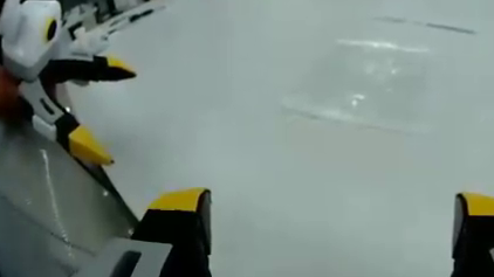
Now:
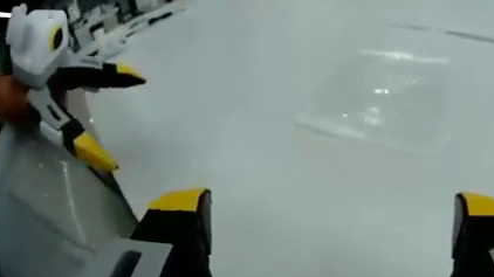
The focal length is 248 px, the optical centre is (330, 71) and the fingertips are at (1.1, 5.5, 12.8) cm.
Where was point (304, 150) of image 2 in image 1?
[292, 135]
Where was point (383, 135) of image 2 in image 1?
[368, 120]
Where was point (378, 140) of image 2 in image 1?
[363, 124]
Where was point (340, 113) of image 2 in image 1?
[324, 100]
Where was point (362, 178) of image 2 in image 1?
[350, 160]
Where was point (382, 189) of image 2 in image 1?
[370, 171]
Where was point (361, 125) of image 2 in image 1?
[345, 110]
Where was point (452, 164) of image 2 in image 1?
[436, 147]
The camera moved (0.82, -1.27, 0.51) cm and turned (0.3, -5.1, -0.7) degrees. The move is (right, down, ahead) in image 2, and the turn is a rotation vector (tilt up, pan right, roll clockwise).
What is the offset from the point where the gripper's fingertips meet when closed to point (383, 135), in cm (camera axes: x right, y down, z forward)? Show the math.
In image 1: (368, 120)
Lens distortion: too large to triangulate
Estimated depth ≈ 25.9 cm
Right of the camera ≈ 5.7 cm
Down from the camera ≈ 7.0 cm
From the fingertips = (right, down, depth) − fingertips = (5.7, 7.0, 25.9) − (1.1, 5.5, 12.8) = (4.6, 1.5, 13.1) cm
Is that point where the fingertips would close? no
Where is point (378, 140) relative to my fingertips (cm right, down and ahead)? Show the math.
In image 1: (363, 124)
Lens distortion: too large to triangulate
Estimated depth ≈ 25.3 cm
Right of the camera ≈ 5.1 cm
Down from the camera ≈ 7.4 cm
From the fingertips = (right, down, depth) − fingertips = (5.1, 7.4, 25.3) − (1.1, 5.5, 12.8) = (4.0, 1.9, 12.5) cm
Is that point where the fingertips would close? no
